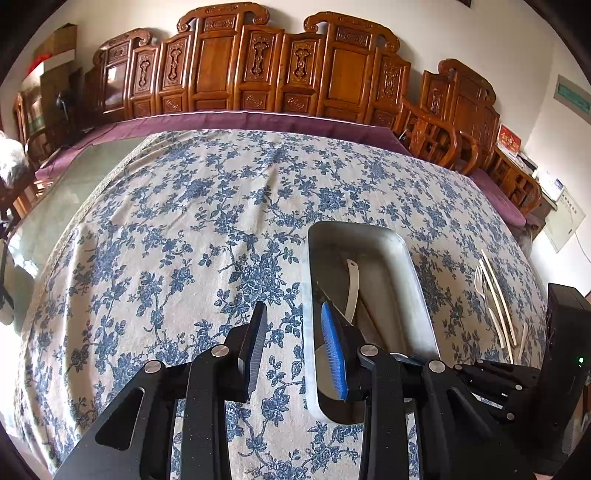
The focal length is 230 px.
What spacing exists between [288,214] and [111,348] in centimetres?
30.1

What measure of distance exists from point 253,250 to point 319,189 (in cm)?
17.7

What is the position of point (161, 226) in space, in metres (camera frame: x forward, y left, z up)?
(0.289, 0.196, 0.037)

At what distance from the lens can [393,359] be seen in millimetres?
73

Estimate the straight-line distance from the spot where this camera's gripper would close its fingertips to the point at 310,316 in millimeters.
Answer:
58

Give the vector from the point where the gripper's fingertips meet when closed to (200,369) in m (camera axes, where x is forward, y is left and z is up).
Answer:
(-0.063, 0.033, -0.007)

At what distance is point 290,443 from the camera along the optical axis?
0.493 ft

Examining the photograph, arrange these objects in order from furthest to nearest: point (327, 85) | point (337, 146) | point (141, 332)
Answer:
point (327, 85)
point (337, 146)
point (141, 332)

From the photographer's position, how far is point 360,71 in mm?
876

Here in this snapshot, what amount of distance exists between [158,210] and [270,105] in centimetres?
98.9

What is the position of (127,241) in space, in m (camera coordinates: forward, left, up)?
(0.264, 0.244, 0.014)

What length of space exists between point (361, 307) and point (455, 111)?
4.854ft

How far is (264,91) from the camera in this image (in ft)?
3.121

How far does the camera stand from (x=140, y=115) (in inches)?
37.16

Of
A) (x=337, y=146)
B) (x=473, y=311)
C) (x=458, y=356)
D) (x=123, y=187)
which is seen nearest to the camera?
(x=458, y=356)

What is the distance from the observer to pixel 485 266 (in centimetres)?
33.1

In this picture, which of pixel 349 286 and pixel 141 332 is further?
pixel 349 286

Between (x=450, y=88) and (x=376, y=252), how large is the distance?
1410 millimetres

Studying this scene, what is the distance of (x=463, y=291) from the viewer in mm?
285

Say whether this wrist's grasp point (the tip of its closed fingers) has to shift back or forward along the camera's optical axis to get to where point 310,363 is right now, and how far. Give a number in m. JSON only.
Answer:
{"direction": "forward", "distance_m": 0.027}

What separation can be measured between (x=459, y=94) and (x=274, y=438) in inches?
66.66

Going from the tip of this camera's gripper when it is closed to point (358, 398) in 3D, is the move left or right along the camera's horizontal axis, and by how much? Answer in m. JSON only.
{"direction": "right", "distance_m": 0.023}

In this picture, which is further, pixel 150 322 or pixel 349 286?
pixel 349 286

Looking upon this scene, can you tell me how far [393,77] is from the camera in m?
0.879

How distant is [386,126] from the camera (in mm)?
1062

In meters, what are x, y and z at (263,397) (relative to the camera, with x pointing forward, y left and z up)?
(0.177, 0.029, -0.135)

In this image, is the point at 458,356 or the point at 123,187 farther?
the point at 123,187
